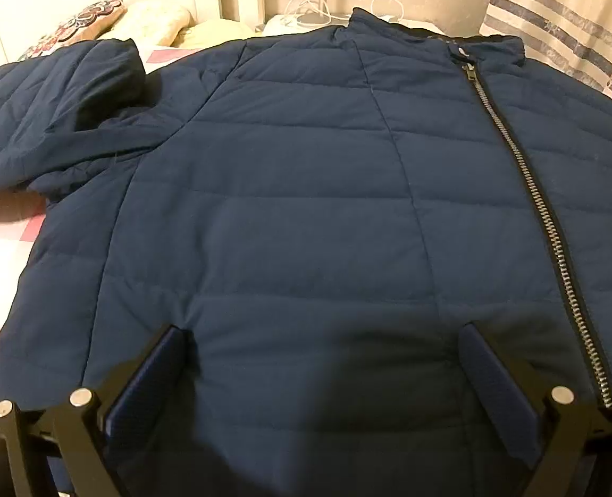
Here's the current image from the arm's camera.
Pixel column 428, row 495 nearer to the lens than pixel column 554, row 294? yes
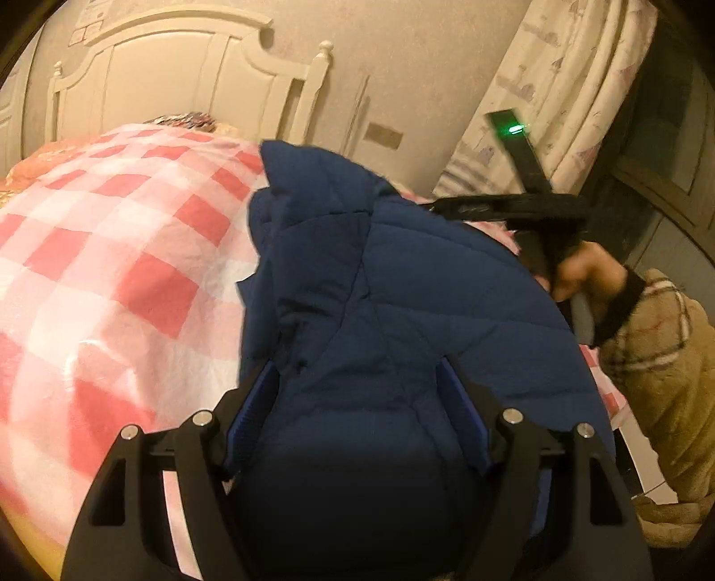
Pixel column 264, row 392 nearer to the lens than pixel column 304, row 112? yes
